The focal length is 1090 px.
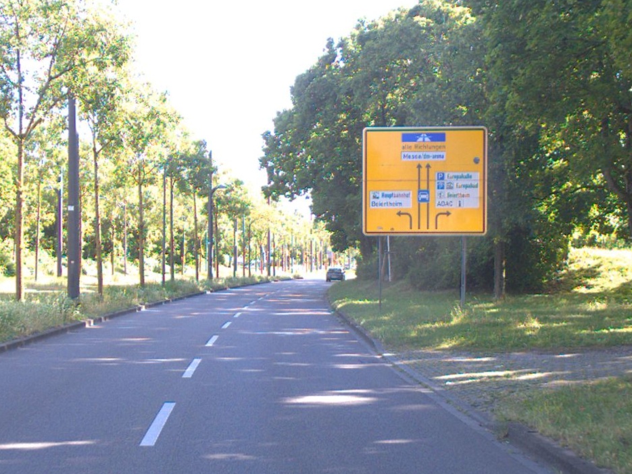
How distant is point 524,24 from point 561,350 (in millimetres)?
6310

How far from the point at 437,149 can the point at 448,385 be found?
17.6 metres

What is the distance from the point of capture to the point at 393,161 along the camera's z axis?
104 ft

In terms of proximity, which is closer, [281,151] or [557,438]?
[557,438]

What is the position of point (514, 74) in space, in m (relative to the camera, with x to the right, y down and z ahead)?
(4.13, -3.21, 22.97)

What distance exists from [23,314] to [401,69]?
3486 centimetres

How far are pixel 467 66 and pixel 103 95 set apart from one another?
50.9 feet

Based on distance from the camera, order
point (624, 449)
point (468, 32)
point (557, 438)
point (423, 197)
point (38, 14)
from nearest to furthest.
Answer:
1. point (624, 449)
2. point (557, 438)
3. point (38, 14)
4. point (423, 197)
5. point (468, 32)

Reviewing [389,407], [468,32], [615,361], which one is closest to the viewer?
[389,407]

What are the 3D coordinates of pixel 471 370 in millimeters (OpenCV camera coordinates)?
(2318, 1896, 16363)

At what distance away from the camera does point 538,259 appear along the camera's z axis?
41185 millimetres

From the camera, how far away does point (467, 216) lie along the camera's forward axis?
1238 inches

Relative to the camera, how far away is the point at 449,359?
18.3m

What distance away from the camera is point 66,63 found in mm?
25953

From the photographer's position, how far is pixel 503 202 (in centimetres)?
3445

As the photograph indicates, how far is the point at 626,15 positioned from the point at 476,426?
32.2ft

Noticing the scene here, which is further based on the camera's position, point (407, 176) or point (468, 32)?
point (468, 32)

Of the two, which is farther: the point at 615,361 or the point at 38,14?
the point at 38,14

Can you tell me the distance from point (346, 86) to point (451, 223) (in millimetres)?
21725

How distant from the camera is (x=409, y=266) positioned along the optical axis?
151ft

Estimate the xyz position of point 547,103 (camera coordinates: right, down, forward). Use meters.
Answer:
(5.31, -2.92, 25.42)

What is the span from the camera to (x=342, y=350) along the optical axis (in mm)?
20389

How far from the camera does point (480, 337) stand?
2116 cm
